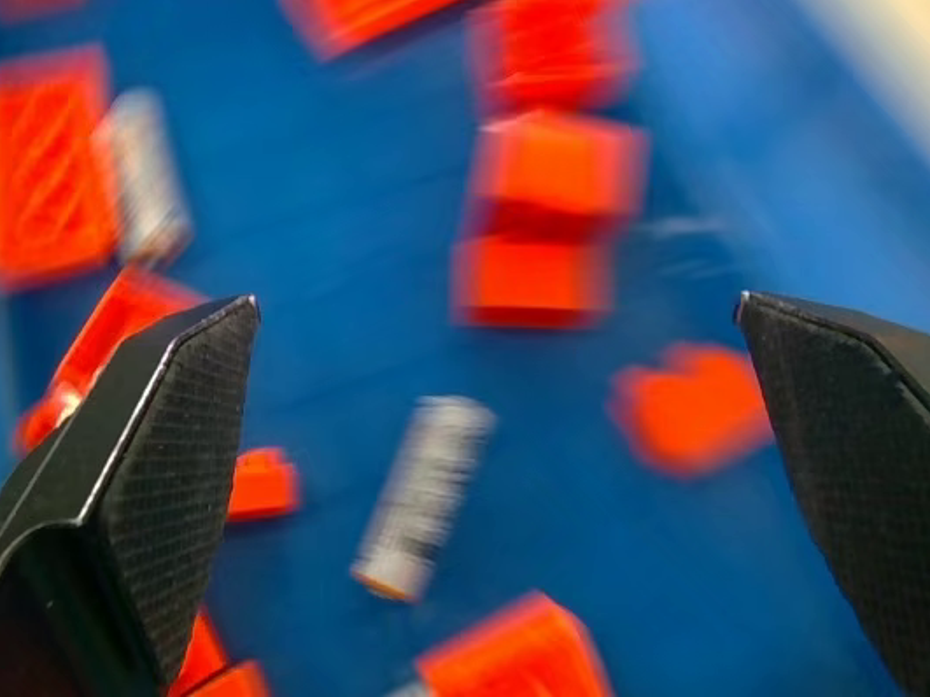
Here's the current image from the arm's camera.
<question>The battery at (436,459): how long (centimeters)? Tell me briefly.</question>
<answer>4.8 cm end to end.</answer>
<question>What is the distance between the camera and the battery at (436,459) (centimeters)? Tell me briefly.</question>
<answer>Close to 16.2 cm.</answer>
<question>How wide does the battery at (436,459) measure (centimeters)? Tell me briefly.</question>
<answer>1.7 cm or so.</answer>
